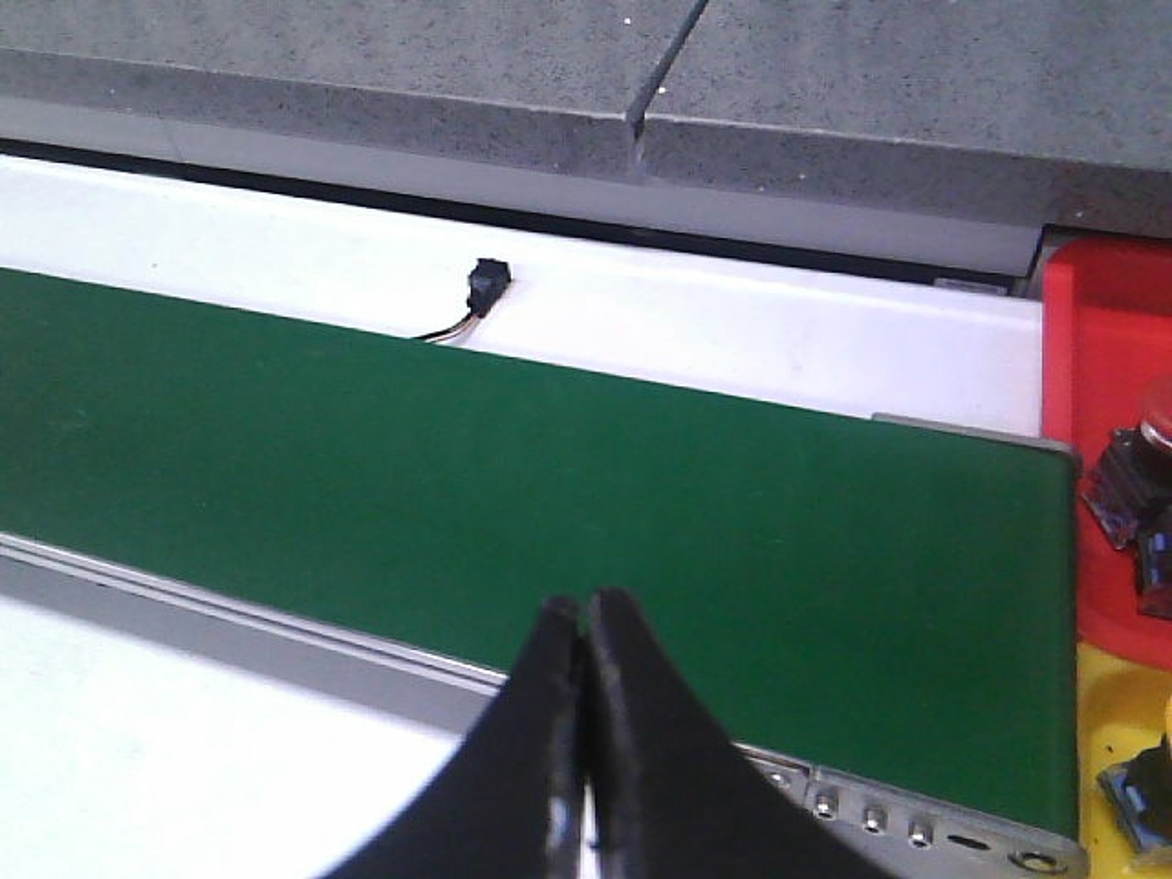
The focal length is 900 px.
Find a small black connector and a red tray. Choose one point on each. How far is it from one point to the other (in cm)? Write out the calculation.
Small black connector: at (489, 279), depth ~ 55.0 cm
Red tray: at (1108, 284), depth ~ 49.0 cm
Offset in the image plane ~ 34.0 cm
Depth offset = 55.0 - 49.0 = 6.0 cm
Distance = sqrt(offset in the image plane**2 + depth offset**2) = sqrt(34.0**2 + 6.0**2) = 34.5 cm
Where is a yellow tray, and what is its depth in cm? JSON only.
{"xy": [1125, 694], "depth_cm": 33.9}
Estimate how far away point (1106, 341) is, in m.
0.483
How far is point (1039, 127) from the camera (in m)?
0.461
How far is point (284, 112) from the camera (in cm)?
58.9
